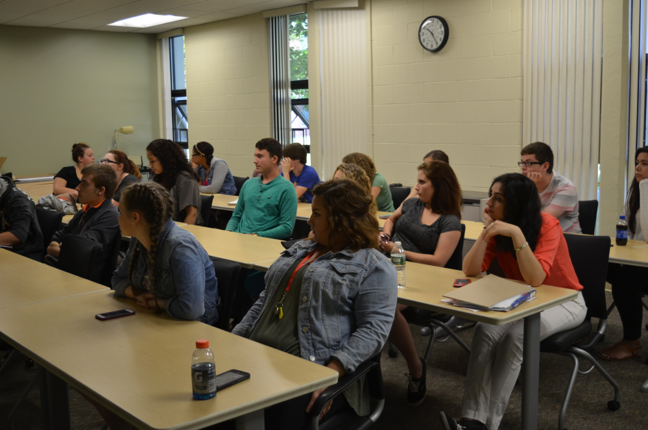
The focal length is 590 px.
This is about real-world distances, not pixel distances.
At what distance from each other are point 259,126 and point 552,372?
575 centimetres

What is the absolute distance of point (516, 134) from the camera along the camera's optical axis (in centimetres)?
566

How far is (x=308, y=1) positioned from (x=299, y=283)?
19.2 ft

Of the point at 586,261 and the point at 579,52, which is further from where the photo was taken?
the point at 579,52

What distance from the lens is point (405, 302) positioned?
2424 mm

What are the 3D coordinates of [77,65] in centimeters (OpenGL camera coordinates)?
(-371, 225, -888)

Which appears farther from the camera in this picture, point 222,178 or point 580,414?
point 222,178

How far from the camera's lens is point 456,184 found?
3.25m

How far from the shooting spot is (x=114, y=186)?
371 centimetres

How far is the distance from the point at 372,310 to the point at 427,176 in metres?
1.45

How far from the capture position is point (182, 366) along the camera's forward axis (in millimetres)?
1765

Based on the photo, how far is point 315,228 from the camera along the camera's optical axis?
212cm

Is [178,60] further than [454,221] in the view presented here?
Yes

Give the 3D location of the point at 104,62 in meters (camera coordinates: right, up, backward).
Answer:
(-3.40, 2.36, -9.15)

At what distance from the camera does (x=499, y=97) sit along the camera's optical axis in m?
5.75

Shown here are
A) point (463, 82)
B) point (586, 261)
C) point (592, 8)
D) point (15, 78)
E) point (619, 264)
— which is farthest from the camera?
point (15, 78)

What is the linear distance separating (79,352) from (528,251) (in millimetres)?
1782

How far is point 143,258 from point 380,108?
4771 millimetres

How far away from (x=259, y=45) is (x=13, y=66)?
3.49 meters

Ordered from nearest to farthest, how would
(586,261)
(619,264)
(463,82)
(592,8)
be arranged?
(586,261)
(619,264)
(592,8)
(463,82)

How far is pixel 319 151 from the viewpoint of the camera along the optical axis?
754 centimetres

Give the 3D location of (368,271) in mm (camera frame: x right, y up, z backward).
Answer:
(153, -194, -2020)

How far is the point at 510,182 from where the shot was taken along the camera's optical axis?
8.60ft
